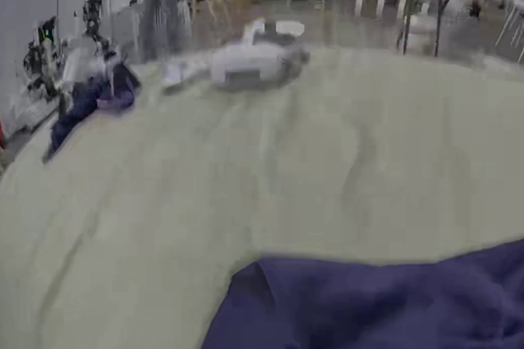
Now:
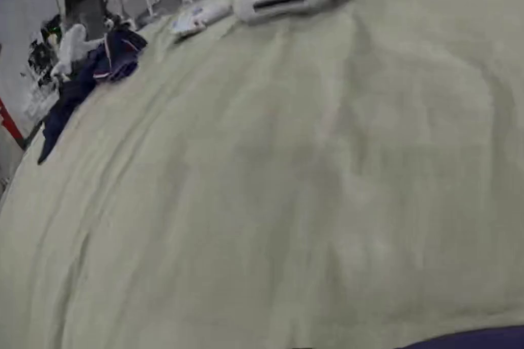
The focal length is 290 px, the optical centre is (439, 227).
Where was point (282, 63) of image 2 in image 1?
[234, 131]
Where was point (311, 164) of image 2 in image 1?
[239, 187]
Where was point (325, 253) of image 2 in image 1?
[237, 225]
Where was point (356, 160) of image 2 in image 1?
[261, 187]
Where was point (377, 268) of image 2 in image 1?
[258, 232]
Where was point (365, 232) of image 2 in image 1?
[257, 218]
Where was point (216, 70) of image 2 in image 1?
[193, 129]
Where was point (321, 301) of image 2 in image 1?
[231, 243]
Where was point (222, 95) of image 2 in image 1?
[196, 146]
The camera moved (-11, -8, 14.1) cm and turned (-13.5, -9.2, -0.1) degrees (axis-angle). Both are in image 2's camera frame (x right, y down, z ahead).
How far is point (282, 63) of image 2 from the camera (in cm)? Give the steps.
Same point in image 1: (234, 131)
Lens distortion: too large to triangulate
Depth ≈ 22.4 cm
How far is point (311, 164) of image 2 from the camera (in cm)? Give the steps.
Same point in image 1: (239, 187)
Lens distortion: too large to triangulate
Depth ≈ 16.7 cm
